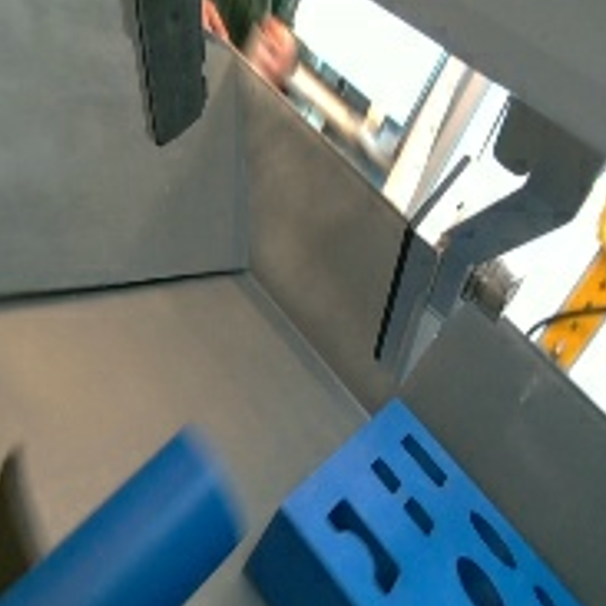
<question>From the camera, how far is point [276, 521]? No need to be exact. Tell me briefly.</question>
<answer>Roughly 317 millimeters.</answer>
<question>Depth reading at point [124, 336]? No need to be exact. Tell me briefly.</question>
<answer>The camera is 411 millimeters from point [124, 336].</answer>
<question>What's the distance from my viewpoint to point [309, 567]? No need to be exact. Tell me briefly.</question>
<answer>Close to 308 millimeters.</answer>
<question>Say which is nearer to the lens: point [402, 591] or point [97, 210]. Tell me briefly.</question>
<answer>Point [402, 591], it seems.</answer>
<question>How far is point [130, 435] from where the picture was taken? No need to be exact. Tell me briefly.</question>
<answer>Close to 347 millimeters.</answer>
